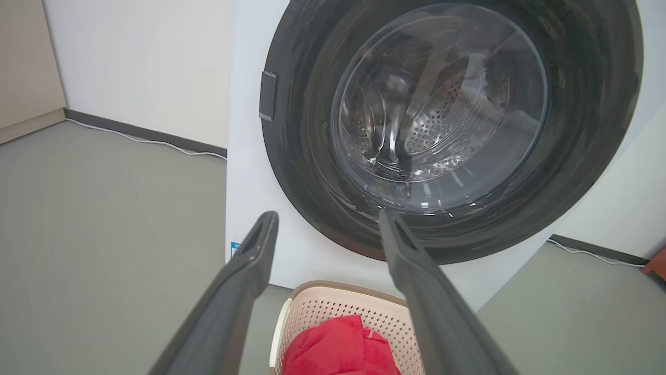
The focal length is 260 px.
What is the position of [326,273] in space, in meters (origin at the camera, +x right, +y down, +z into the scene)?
(-0.014, 0.176, 0.613)

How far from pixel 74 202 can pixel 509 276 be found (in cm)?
123.0

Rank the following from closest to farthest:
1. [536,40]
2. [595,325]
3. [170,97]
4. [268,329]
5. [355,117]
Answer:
[536,40] < [355,117] < [268,329] < [595,325] < [170,97]

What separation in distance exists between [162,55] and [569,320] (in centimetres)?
186.0

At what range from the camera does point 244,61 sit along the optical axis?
390 mm

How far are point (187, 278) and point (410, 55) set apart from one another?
70.4cm

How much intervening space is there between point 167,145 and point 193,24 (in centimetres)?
54.5

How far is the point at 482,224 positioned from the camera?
44.8 centimetres

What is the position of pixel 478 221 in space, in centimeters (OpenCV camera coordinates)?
(25.7, 3.9, 45.0)

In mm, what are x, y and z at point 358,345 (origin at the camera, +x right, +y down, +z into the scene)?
(53, 302, 526)

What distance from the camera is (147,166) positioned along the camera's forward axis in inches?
40.38

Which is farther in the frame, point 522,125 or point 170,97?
point 170,97

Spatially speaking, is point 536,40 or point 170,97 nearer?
point 536,40

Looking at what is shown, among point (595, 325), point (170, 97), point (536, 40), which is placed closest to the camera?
point (536, 40)

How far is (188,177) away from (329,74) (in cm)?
87.9

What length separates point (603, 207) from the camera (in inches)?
48.20

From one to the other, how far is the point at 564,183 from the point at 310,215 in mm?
413

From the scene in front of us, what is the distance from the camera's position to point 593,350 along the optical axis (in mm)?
774

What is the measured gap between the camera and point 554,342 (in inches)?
30.08

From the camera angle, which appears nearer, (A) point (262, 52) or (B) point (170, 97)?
(A) point (262, 52)

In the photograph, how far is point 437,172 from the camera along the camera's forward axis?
474 mm

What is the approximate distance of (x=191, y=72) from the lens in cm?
107.5

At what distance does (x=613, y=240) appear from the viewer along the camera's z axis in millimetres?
1341
